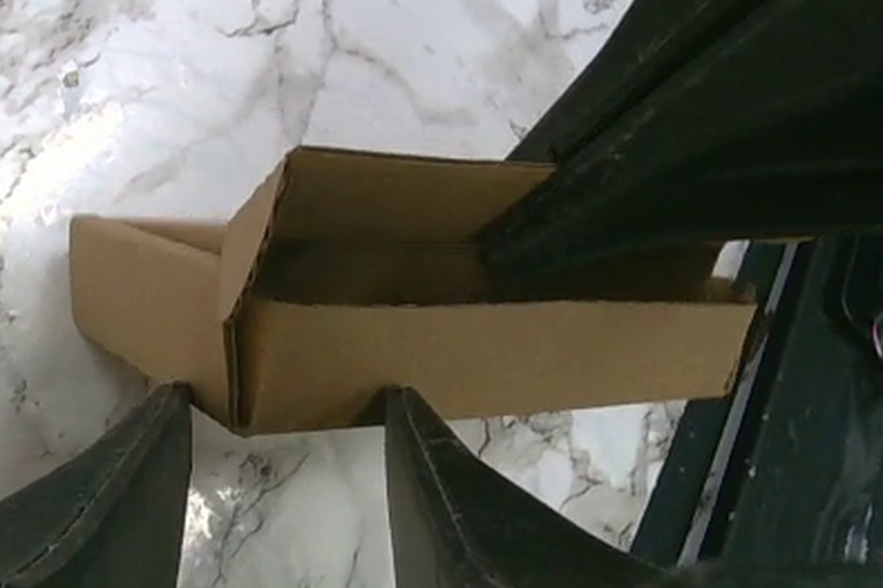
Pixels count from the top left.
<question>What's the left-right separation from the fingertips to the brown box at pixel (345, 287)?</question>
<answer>For the brown box at pixel (345, 287): 1 cm to the right.</answer>
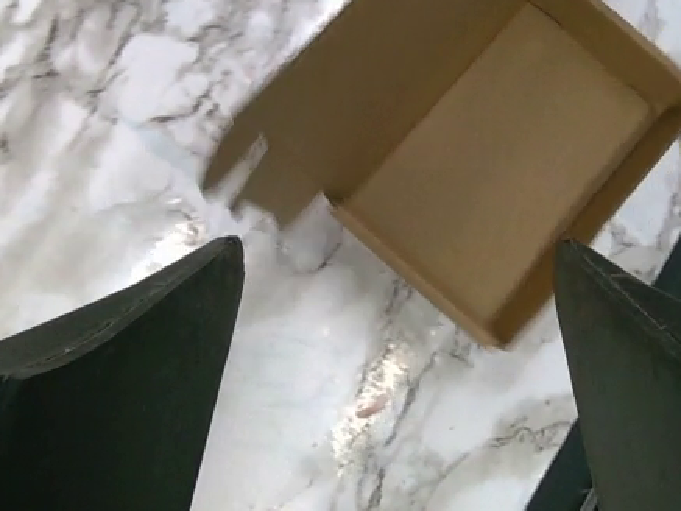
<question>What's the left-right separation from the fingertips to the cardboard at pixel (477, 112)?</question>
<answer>For the cardboard at pixel (477, 112): 3 cm to the right.</answer>
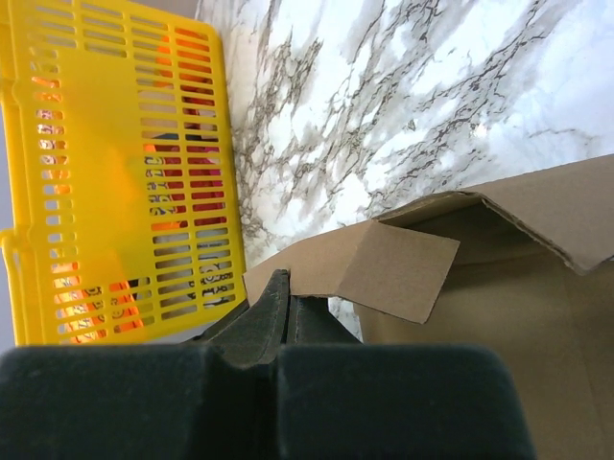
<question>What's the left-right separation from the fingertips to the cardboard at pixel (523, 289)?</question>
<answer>For the cardboard at pixel (523, 289): 9 cm to the right.</answer>
